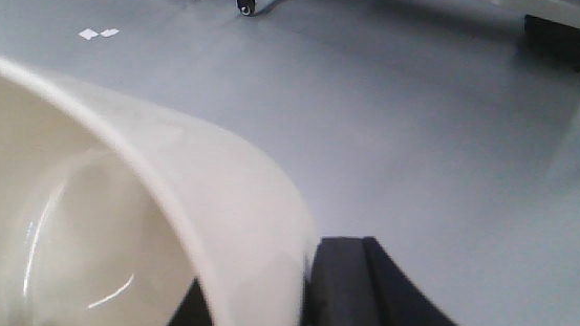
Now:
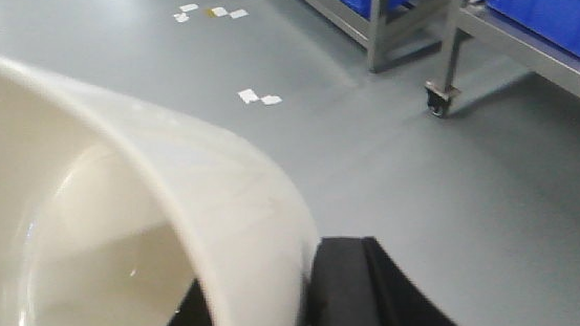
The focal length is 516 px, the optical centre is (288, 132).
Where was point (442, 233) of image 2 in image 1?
[446, 232]
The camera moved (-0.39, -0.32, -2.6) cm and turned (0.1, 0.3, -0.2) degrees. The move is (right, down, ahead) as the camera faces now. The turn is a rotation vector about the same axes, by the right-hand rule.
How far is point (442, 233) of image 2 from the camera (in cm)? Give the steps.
In image 1: (446, 232)
Lens distortion: small
With the camera's turn undone = (446, 232) rotated by (-0.1, -0.3, 0.2) degrees = (443, 233)
Shift in x = 443 - 442 = 1 px, too small to triangulate
Estimated depth ~ 128.0 cm
